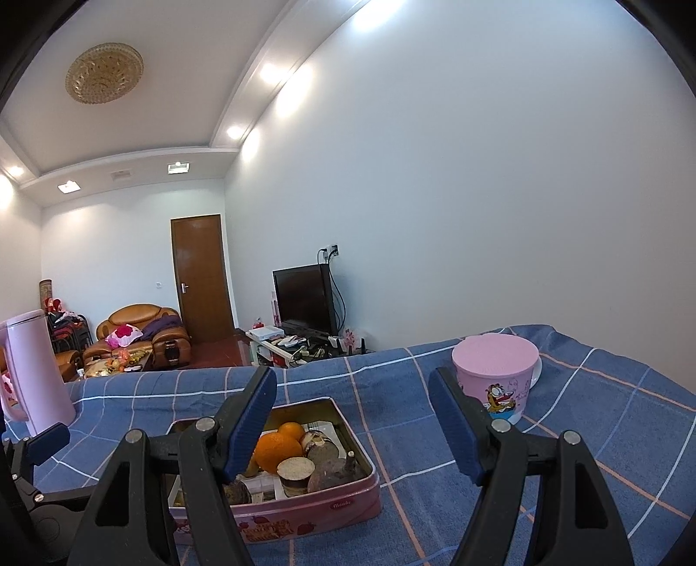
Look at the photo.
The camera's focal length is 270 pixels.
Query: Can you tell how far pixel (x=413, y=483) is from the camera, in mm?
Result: 193 mm
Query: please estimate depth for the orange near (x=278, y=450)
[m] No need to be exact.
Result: 0.22 m
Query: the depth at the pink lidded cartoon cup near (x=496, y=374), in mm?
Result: 225 mm
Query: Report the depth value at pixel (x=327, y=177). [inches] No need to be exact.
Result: 66 in
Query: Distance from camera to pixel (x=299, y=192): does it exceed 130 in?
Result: No
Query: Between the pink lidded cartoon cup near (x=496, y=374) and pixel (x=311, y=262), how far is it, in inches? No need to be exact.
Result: 73 in
